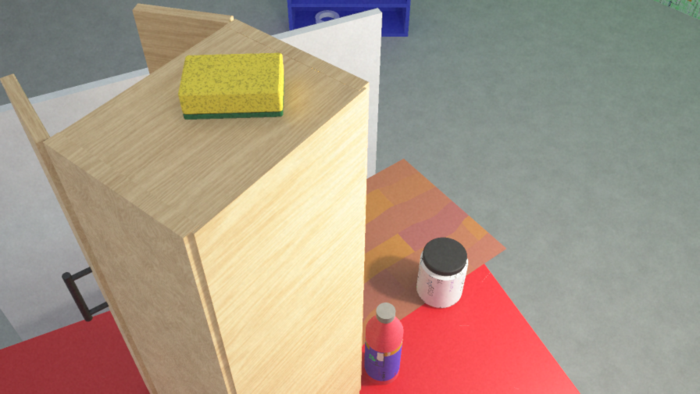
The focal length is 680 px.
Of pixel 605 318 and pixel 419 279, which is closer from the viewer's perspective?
pixel 419 279

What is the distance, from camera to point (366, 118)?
0.704 m

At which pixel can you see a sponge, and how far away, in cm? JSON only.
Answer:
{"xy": [232, 86], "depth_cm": 61.8}

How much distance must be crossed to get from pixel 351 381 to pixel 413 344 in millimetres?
178

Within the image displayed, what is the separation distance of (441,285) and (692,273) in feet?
4.594

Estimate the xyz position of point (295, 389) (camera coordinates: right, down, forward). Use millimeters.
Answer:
(-72, 254, 893)

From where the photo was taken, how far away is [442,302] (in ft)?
4.106

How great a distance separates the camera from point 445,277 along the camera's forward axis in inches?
47.15

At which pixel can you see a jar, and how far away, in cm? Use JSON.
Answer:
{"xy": [441, 272], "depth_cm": 118.8}

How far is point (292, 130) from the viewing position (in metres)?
0.624

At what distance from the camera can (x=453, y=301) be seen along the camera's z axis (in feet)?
4.129

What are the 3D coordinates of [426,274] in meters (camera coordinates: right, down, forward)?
(0.137, 0.140, 1.214)

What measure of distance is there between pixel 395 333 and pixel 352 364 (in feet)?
0.275

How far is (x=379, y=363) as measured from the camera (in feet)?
3.650

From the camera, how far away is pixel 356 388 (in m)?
1.125

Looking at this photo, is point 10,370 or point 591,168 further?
point 591,168

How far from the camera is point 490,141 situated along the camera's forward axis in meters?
2.650

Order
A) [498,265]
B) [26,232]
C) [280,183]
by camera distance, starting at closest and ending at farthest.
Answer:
1. [280,183]
2. [26,232]
3. [498,265]

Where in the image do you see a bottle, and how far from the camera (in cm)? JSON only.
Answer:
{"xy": [383, 345], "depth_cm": 107.0}

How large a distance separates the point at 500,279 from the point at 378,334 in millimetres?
1228
